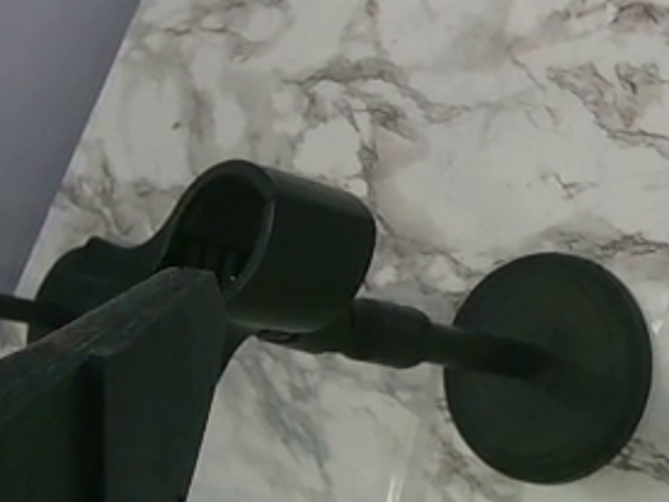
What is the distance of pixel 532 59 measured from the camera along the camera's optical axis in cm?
50.6

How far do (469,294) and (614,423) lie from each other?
0.337ft

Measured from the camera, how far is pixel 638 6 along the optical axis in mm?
467

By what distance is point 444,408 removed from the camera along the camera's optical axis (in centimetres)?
50.1

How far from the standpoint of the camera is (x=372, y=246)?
283 mm

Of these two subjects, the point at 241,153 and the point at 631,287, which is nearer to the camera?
the point at 631,287

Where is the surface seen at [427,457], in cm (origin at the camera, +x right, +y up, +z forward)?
(4.9, -10.6, 50.1)

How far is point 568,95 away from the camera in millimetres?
485

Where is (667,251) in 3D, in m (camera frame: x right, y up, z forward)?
(0.156, -0.001, 0.431)

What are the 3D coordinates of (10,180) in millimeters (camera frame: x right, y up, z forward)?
(-256, 59, 818)

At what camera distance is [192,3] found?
2.399ft

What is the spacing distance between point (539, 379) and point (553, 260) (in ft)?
0.191

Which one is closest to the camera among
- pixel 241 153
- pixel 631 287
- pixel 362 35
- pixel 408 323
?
pixel 408 323

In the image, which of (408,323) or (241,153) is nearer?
(408,323)

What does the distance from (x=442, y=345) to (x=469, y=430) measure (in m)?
0.100

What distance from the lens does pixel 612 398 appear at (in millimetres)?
423

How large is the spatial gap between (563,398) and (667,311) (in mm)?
63

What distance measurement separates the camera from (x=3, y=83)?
78.8cm

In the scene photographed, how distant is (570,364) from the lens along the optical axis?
437mm

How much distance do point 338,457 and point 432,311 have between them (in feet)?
0.319

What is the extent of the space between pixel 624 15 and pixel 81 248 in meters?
0.298

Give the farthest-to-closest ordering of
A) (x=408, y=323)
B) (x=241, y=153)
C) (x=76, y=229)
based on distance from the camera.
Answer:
(x=76, y=229)
(x=241, y=153)
(x=408, y=323)

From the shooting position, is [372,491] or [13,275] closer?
[372,491]
